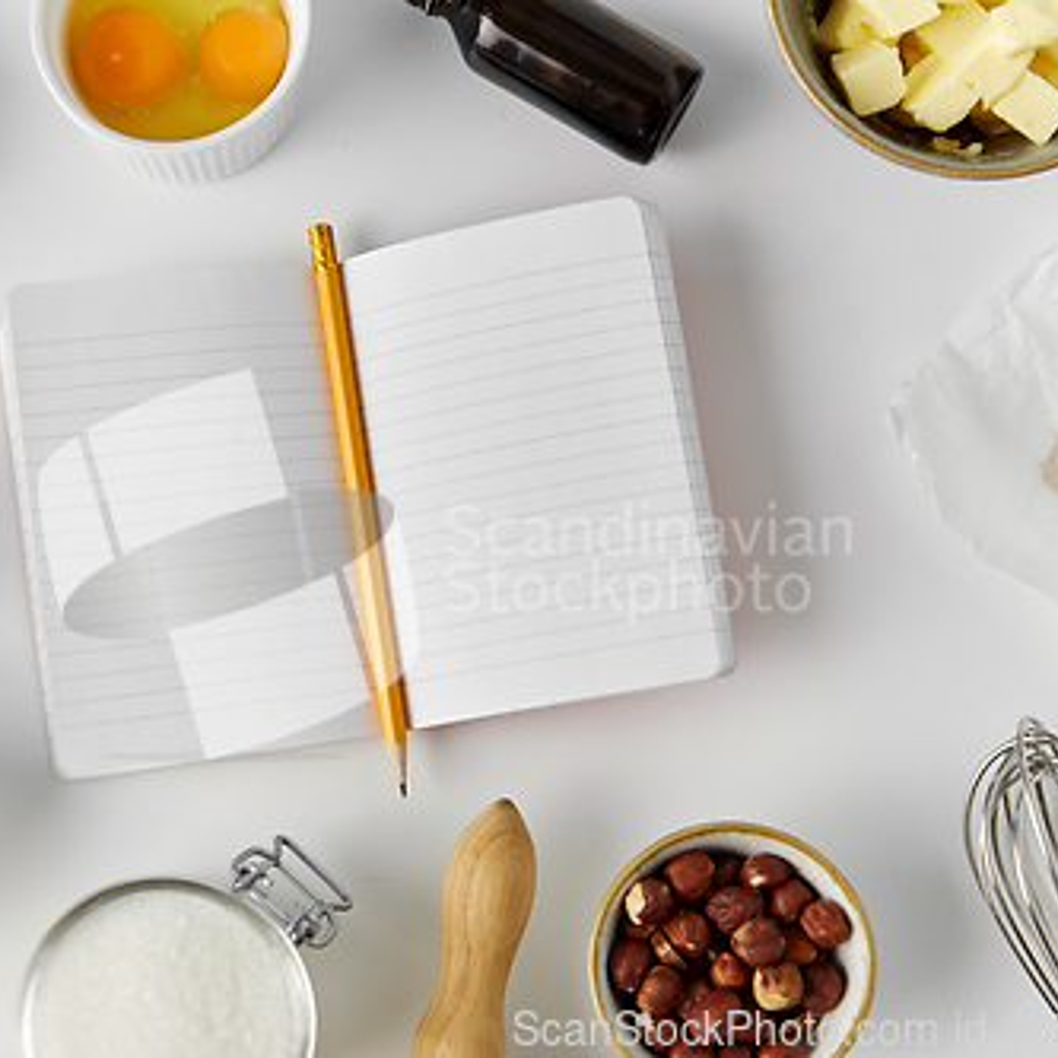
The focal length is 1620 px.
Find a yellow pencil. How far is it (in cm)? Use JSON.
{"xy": [360, 506], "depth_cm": 50.6}
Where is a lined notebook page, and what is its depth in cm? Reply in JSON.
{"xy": [538, 462], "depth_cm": 50.0}
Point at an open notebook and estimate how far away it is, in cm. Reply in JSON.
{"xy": [459, 474], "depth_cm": 49.9}
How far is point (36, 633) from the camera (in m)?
0.511
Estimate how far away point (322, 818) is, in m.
0.514
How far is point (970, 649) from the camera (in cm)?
51.9
